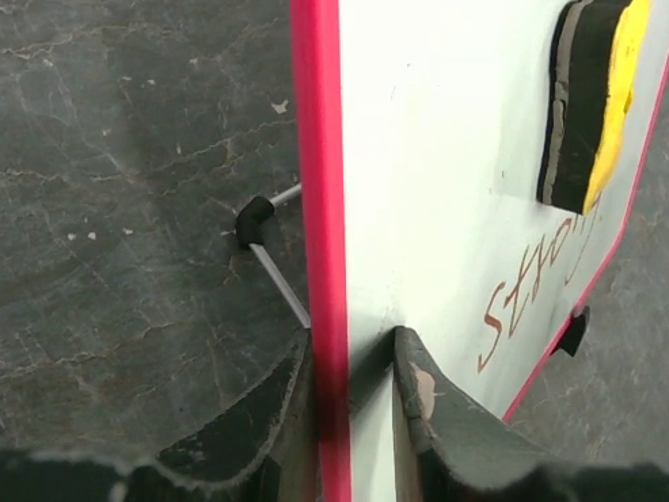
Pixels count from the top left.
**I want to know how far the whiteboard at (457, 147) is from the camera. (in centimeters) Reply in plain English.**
The depth of the whiteboard at (457, 147) is 15.0 cm.

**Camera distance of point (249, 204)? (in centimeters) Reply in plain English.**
The distance from the camera to point (249, 204) is 27.0 cm.

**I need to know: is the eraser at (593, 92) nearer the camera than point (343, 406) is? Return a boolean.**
False

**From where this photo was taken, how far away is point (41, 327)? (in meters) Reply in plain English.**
From the lens, point (41, 327) is about 0.206 m away.

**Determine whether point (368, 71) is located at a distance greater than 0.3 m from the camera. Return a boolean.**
False

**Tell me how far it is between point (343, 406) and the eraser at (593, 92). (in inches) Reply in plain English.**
The distance of point (343, 406) from the eraser at (593, 92) is about 5.5 in.

